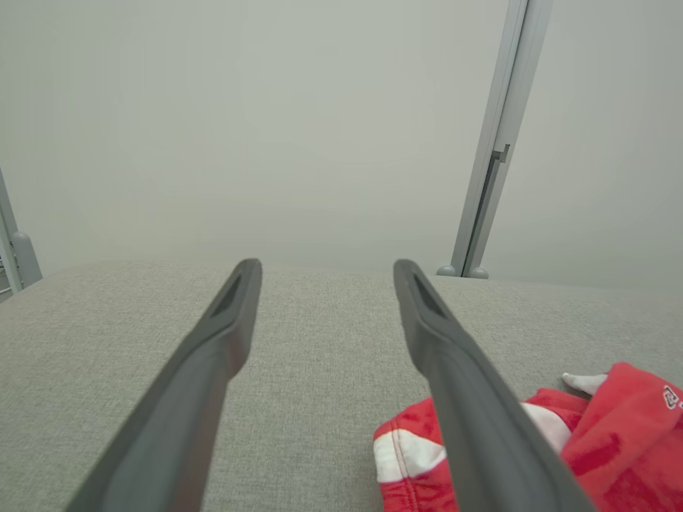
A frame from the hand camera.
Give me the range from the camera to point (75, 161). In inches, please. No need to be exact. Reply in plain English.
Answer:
In camera coordinates, point (75, 161) has a depth of 28 inches.
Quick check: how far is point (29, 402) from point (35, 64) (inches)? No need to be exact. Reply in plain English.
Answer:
Point (29, 402) and point (35, 64) sit about 28 inches from each other.
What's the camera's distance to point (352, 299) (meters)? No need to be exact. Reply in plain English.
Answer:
The depth of point (352, 299) is 0.39 meters.
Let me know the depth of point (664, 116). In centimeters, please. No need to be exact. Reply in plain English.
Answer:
The range from the camera to point (664, 116) is 62 centimeters.
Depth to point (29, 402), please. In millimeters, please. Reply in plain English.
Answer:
The estimated depth of point (29, 402) from the camera is 243 millimeters.
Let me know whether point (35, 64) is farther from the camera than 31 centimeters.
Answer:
Yes
